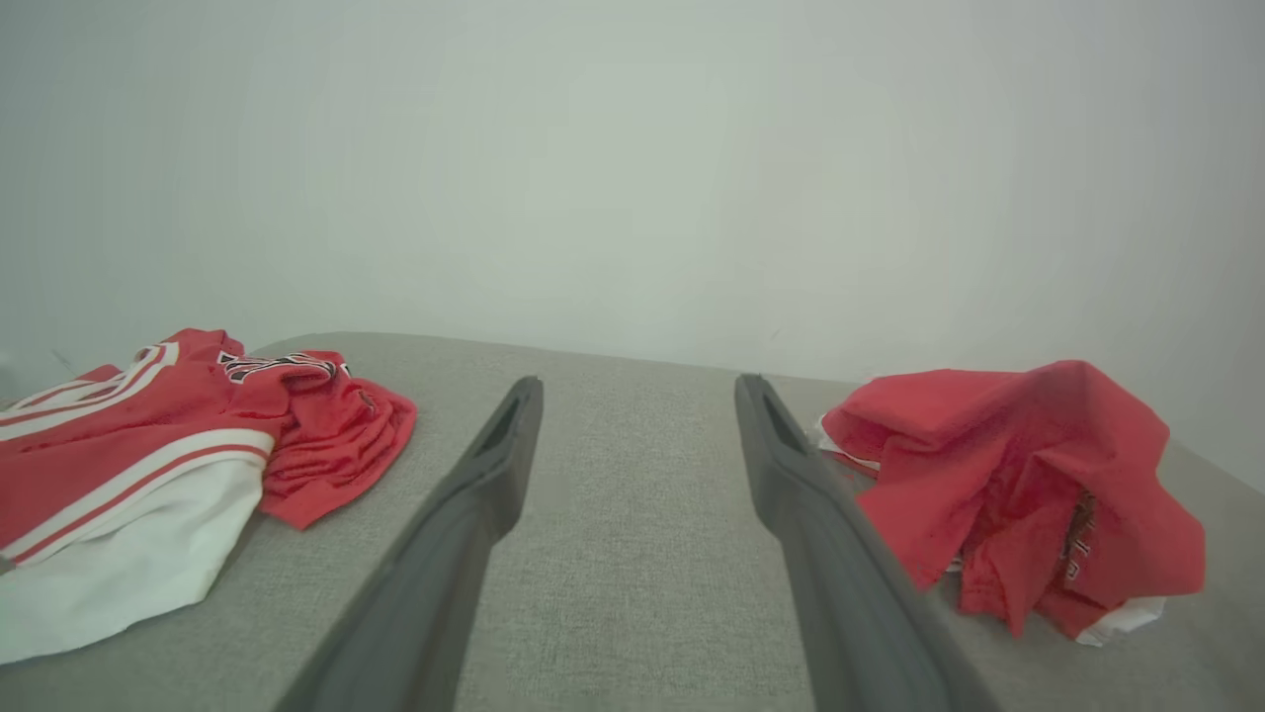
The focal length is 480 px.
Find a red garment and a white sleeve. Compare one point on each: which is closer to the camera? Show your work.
Red garment: at (1016, 453), depth ≈ 26.8 cm
White sleeve: at (138, 570), depth ≈ 21.6 cm
Depths: 21.6 < 26.8
Closer: white sleeve
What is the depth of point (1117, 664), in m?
0.248
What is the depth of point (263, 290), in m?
0.661
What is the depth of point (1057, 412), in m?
0.246
